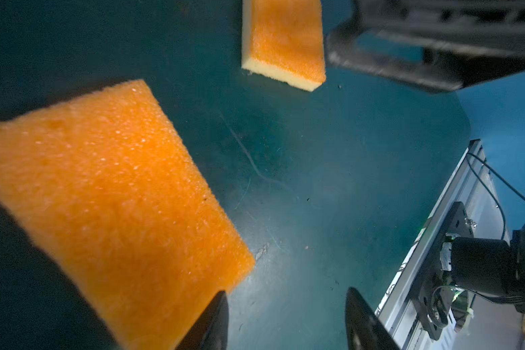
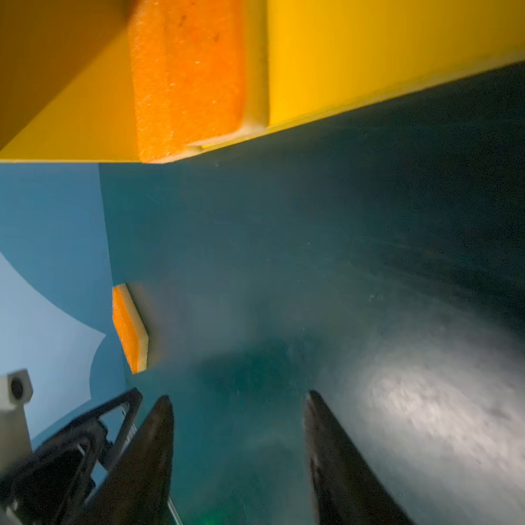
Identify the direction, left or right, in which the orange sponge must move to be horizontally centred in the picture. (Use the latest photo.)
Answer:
Right.
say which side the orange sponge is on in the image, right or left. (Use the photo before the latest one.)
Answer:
Left.
